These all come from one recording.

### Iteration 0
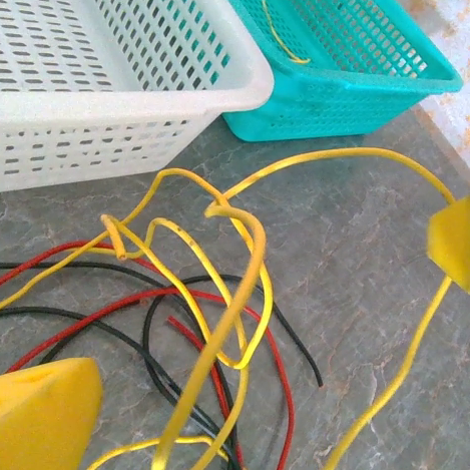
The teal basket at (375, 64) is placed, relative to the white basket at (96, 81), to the right in this shot.
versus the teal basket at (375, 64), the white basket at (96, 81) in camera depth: closer

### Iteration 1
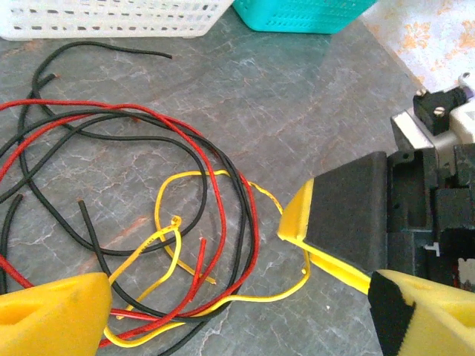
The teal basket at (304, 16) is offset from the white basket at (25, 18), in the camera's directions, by 0.237 meters to the right, 0.099 meters up and 0.175 meters forward.
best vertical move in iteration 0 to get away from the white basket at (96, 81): down
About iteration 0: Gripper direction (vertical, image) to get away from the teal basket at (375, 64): down.
